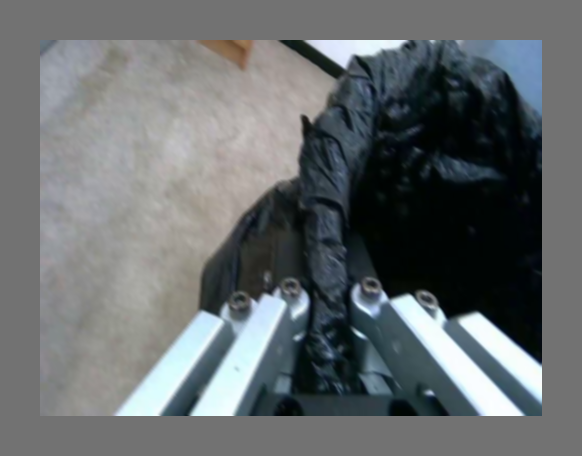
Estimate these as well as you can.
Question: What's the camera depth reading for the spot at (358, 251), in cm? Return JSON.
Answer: {"estimate_cm": 10.9}

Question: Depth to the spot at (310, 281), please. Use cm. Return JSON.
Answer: {"estimate_cm": 9.5}

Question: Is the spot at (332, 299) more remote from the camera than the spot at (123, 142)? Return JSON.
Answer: {"estimate": false}

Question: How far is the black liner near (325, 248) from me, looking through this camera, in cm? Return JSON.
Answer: {"estimate_cm": 9.8}

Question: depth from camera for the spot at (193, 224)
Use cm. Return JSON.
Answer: {"estimate_cm": 50.9}

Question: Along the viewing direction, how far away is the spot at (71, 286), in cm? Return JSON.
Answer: {"estimate_cm": 36.8}

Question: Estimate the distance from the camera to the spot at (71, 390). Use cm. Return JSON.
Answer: {"estimate_cm": 31.9}

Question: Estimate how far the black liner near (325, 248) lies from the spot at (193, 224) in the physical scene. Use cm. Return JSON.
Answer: {"estimate_cm": 46.1}

